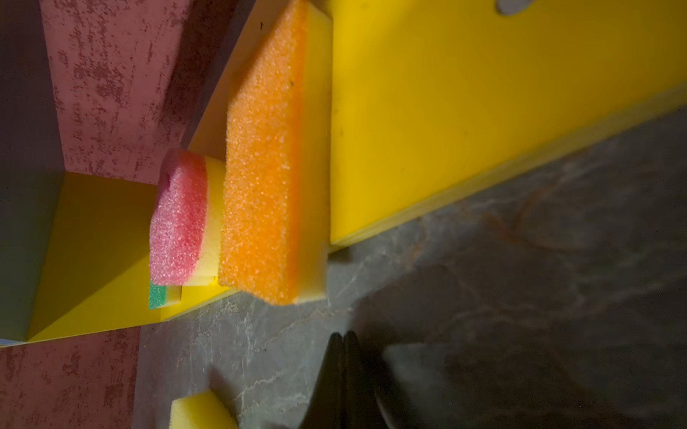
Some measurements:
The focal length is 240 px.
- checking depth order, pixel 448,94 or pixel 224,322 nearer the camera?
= pixel 448,94
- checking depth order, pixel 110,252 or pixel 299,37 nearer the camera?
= pixel 299,37
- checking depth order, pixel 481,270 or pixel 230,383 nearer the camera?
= pixel 481,270
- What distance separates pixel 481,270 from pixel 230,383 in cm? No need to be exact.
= 20
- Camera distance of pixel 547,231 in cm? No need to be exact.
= 6
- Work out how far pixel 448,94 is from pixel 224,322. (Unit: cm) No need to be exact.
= 22
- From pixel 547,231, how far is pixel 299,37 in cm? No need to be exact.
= 10
